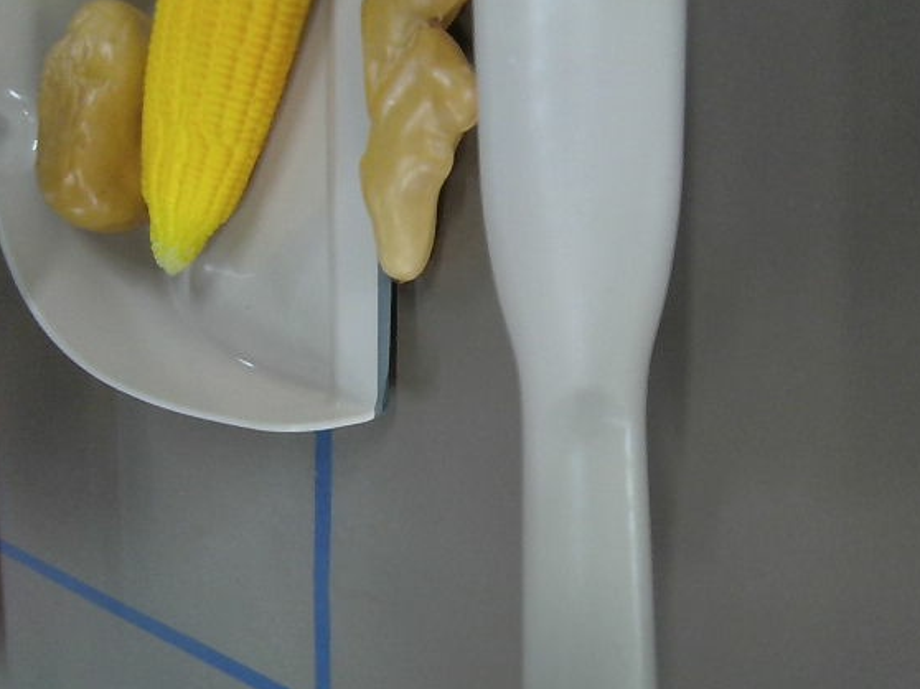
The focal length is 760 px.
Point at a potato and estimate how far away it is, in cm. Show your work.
Pixel: (88, 150)
Edge pixels: (40, 114), (141, 116)
Apparent size = sqrt((141 - 40)^2 + (116 - 114)^2) = 101 px
Physical size: about 4.4 cm
Distance from the camera = focal length * physical size / apparent size = 760 * 4.4 / 101 = 33.1 cm
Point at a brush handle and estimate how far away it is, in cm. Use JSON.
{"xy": [579, 71], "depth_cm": 14.1}
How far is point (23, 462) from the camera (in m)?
0.487
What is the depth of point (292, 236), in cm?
32.3
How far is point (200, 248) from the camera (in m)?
0.333
